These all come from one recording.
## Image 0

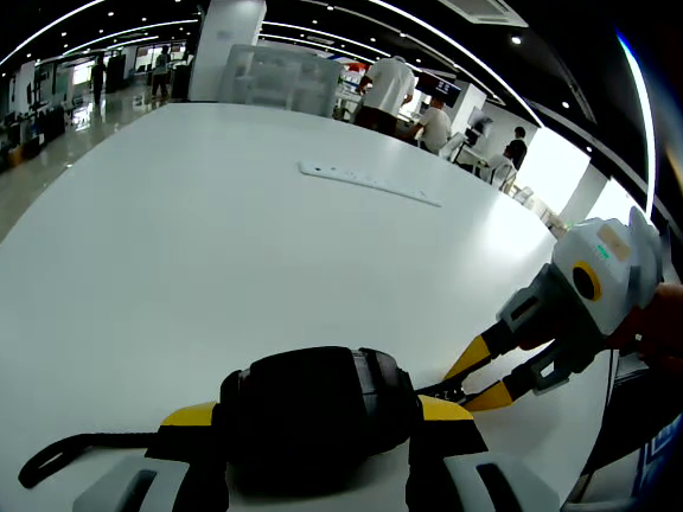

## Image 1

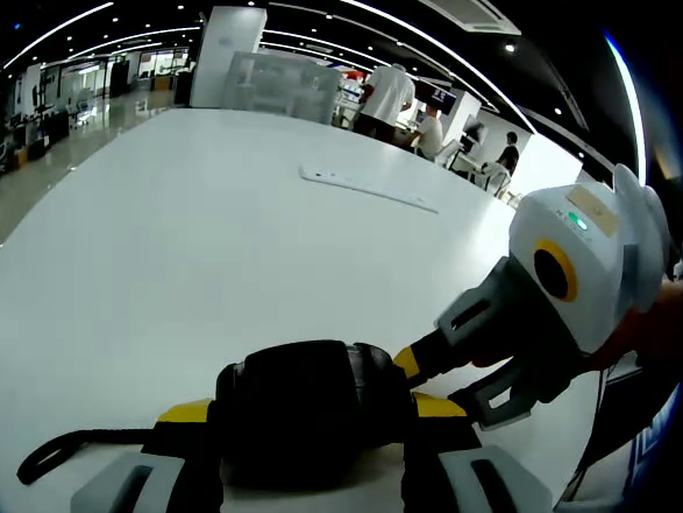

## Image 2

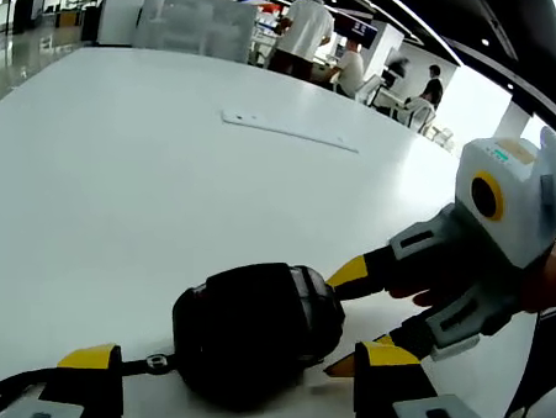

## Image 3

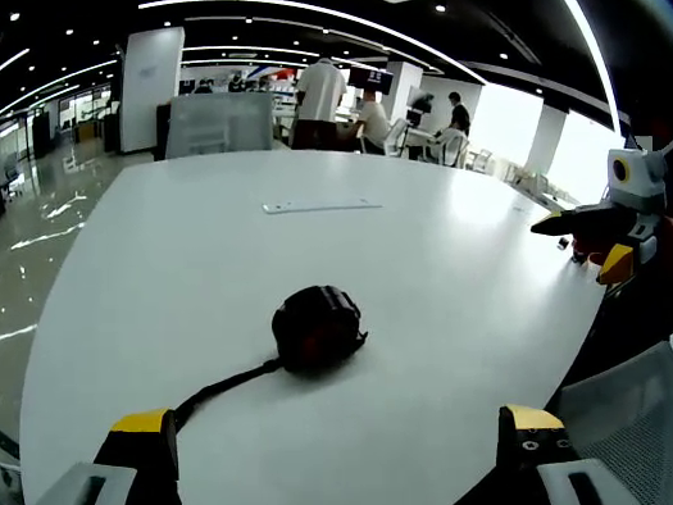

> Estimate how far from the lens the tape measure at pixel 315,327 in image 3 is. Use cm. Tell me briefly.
It's 24.1 centimetres away.
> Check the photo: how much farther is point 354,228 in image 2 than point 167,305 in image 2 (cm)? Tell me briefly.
Around 13.7 centimetres deeper.
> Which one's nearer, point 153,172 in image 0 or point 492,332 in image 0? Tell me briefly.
Point 492,332 in image 0, I think.
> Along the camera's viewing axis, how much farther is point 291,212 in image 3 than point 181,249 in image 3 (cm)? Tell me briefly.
It's 15.5 centimetres deeper.
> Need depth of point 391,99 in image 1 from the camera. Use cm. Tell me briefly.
About 215.0 centimetres from the camera.
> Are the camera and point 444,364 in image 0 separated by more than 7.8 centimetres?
yes
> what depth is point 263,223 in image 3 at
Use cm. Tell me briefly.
About 49.7 centimetres from the camera.
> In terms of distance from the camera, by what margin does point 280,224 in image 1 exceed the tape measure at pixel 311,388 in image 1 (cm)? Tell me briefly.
18.8 centimetres.
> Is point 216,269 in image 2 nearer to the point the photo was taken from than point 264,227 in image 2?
yes
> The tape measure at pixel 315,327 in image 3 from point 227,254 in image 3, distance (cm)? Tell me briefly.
Roughly 23.3 centimetres in a straight line.
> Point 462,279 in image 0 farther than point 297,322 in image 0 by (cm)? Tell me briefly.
11.3 centimetres, approximately.
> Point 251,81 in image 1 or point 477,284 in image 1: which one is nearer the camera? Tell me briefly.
Going with point 477,284 in image 1.
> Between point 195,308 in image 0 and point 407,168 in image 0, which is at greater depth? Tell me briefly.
The farther one is point 407,168 in image 0.
